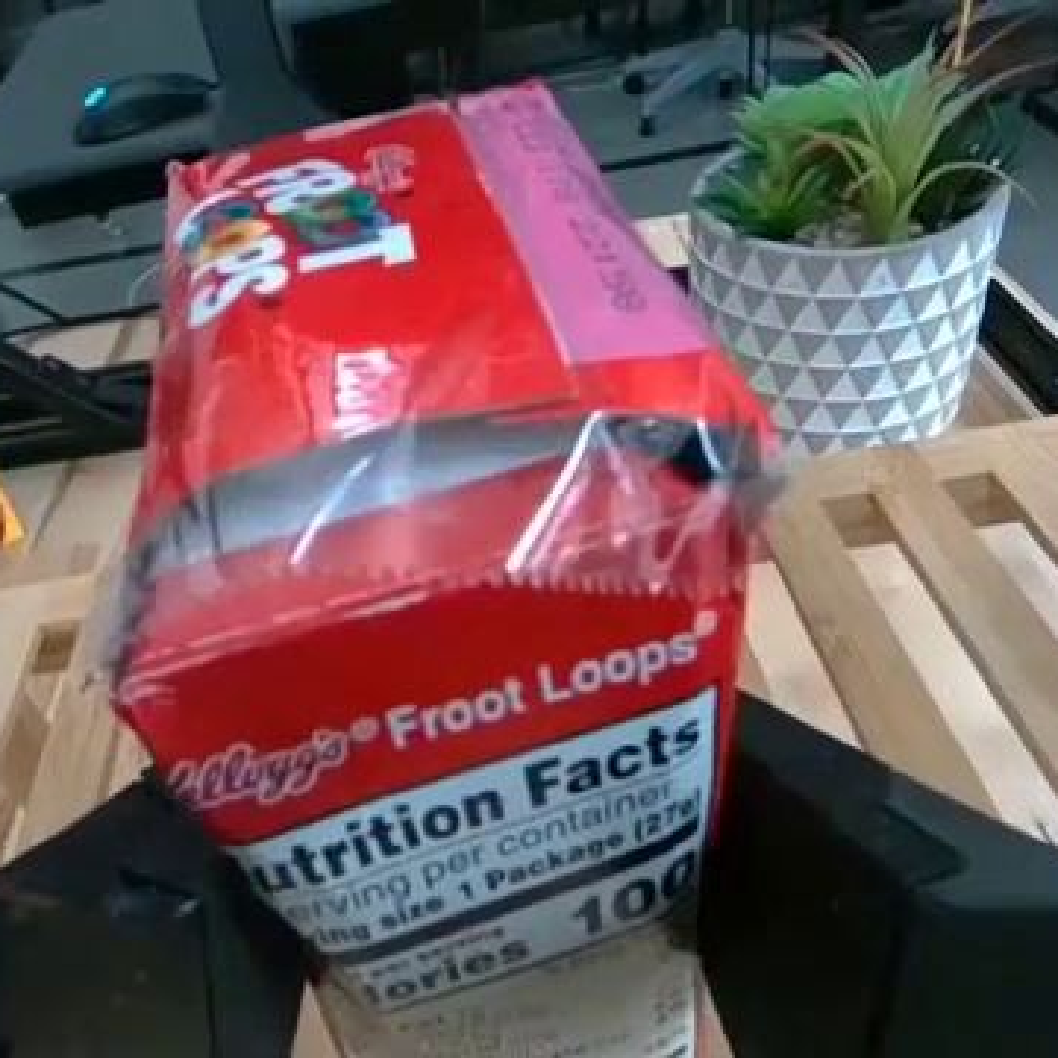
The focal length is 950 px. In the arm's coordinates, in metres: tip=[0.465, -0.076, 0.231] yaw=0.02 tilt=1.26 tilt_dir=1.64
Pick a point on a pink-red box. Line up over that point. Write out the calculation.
Pink-red box: at (433, 501)
Going straight down, the gripper lands at: (500, 691)
Offset right in the image ≈ -0.002 m
Offset up in the image ≈ -0.028 m (measured parallel to the ground, though from here the point appears above the landing spot)
Image right, in the arm's axes = (cos(yaw), sin(yaw)) = (cos(0.02), sin(0.02)) = (1.000, 0.020)
Image up, in the arm's axes = (-sin(yaw), cos(yaw)) = (-0.020, 1.000)
Move = offset right × image right + offset up × image up = -0.002 × (1.000, 0.020) + (-0.028) × (-0.020, 1.000) = (-0.001, -0.028) m
Goal = tip + move = (0.465, -0.076) + (-0.001, -0.028) = (0.464, -0.104) m
Length of the move = √((-0.001)² + (-0.028)²) = 0.028 m
Lined up before the move (within 0.02 m)? 0.028 ≥ 0.02, so no
